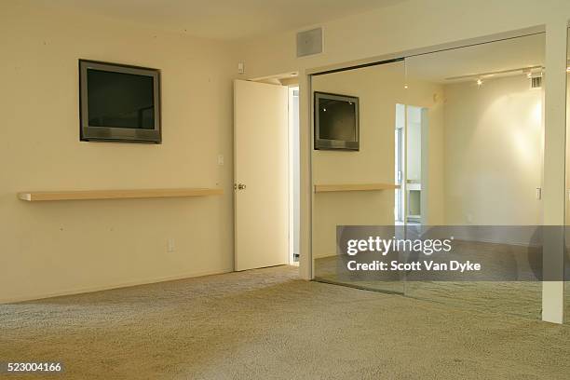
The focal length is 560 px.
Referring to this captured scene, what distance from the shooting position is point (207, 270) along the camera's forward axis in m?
5.89

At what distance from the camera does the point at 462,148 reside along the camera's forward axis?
14.8 feet

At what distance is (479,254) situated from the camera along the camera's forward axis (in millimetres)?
4371

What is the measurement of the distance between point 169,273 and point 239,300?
1223 mm

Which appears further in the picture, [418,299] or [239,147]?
[239,147]

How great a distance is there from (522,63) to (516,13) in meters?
0.37

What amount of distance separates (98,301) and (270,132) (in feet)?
8.67

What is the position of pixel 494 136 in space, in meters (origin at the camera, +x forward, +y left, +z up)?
(4.32, -1.61, 0.41)

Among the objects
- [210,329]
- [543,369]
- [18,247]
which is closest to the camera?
[543,369]

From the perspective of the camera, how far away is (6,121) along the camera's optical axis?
15.0 ft

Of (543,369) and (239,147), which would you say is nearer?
(543,369)

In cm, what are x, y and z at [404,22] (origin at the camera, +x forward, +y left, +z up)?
(461, -98, 137)

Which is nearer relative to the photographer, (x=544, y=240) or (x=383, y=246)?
(x=544, y=240)

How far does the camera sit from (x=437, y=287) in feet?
15.1

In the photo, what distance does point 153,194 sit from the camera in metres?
5.14

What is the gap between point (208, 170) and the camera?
5.89 m

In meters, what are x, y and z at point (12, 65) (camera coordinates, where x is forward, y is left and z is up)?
(4.59, 2.22, 1.01)

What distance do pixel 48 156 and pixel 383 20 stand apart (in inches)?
121

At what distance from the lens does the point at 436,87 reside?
4586 millimetres

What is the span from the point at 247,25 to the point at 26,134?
2199 millimetres

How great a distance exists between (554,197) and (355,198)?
70.3 inches

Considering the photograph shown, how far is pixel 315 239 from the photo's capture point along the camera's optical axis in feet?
18.1

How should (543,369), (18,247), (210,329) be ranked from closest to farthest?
(543,369) < (210,329) < (18,247)
